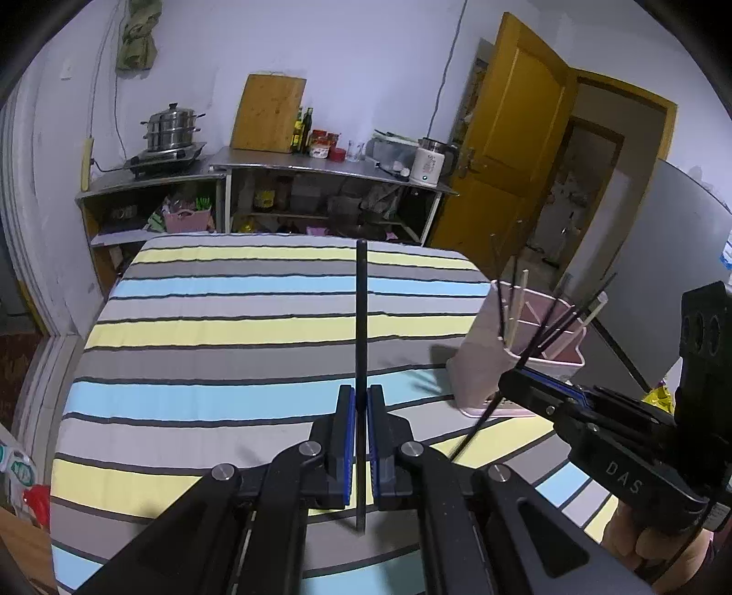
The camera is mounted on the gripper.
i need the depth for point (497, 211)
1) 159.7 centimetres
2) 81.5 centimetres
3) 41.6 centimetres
1
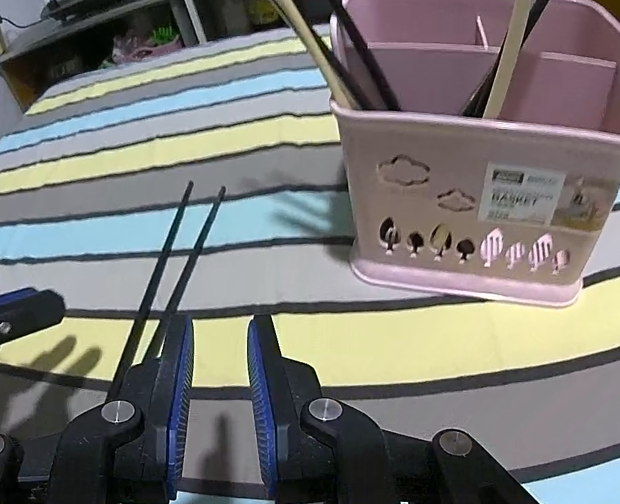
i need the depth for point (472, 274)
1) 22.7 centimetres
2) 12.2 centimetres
1
